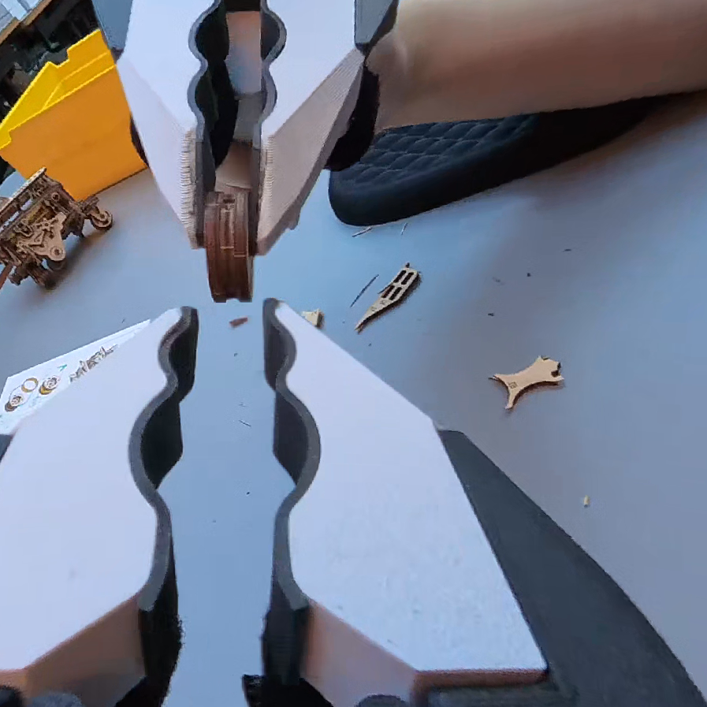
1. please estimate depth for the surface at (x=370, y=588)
7.3 cm
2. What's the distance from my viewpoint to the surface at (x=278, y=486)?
28.9 cm
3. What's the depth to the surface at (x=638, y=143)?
35.0 cm
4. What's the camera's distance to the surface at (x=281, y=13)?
17.5 cm
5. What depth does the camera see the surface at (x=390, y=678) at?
6.5 cm
